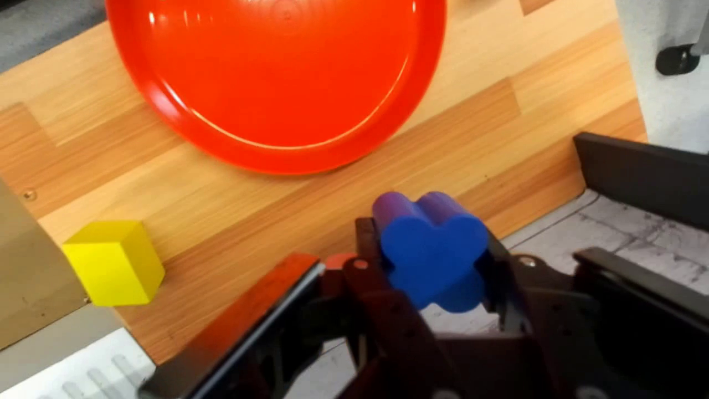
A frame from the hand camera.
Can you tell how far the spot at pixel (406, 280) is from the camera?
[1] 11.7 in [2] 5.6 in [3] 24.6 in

2

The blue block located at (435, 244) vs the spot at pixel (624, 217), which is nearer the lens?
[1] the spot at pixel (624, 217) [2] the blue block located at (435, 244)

2

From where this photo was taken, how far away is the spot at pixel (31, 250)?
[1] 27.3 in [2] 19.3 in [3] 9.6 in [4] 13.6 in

4

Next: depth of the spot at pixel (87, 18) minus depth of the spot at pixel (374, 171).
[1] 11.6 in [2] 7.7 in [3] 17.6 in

3

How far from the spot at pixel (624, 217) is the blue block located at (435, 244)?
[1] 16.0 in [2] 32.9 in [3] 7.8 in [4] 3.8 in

3

